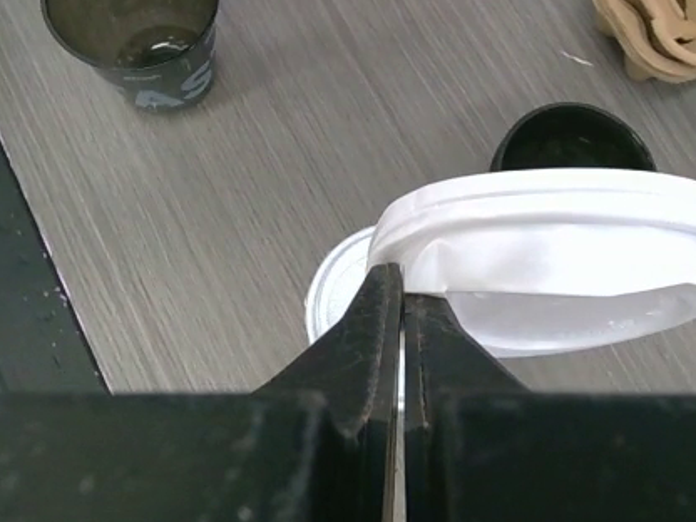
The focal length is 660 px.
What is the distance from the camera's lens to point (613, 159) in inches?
13.78

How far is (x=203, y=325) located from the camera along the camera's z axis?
40.5cm

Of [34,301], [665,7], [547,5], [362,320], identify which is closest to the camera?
[362,320]

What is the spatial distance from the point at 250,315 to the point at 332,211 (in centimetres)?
8.2

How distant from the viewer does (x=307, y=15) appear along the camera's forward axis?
17.62 inches

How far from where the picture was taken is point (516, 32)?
0.454 metres

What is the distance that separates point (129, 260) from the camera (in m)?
0.410

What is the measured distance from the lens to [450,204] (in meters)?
0.124

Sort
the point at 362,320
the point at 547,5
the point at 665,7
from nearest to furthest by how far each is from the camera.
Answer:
the point at 362,320, the point at 665,7, the point at 547,5

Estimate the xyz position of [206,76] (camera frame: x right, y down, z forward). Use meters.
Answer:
(-0.084, -0.111, 0.395)

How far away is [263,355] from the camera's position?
0.404 metres

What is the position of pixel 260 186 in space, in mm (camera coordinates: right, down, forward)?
(-55, -48, 423)

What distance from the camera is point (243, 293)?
0.410 metres

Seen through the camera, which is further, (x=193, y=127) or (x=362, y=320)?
(x=193, y=127)

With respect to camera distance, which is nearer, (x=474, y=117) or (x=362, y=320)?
(x=362, y=320)

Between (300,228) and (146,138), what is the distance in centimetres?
11.4

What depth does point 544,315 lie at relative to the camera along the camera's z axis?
151mm

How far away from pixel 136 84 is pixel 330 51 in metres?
0.139

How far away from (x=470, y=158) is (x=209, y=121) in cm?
17.3

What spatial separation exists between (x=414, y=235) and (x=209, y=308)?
29.6 cm

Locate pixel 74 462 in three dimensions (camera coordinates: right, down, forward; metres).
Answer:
(-0.013, 0.010, 0.035)

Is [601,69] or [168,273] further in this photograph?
[601,69]

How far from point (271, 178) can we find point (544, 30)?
0.737ft
